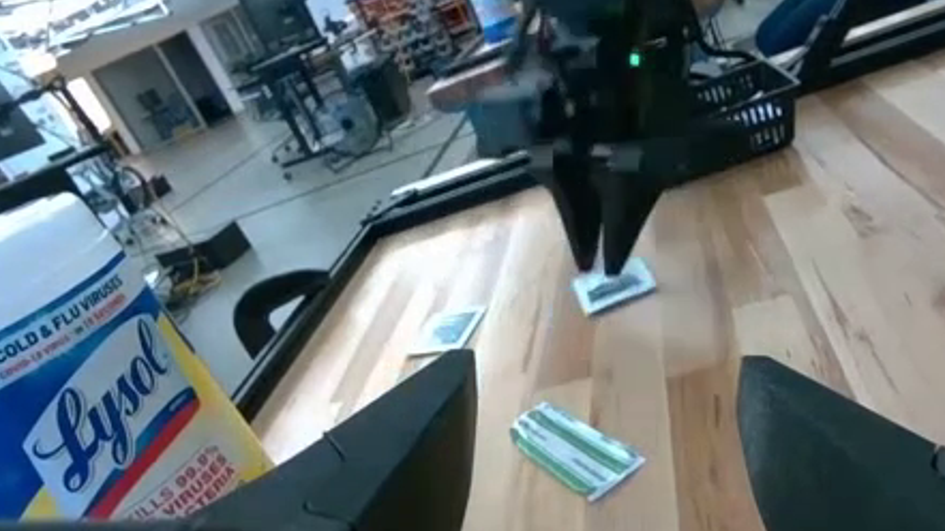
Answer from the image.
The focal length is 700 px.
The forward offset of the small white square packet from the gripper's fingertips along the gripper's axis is 37.7 centimeters.
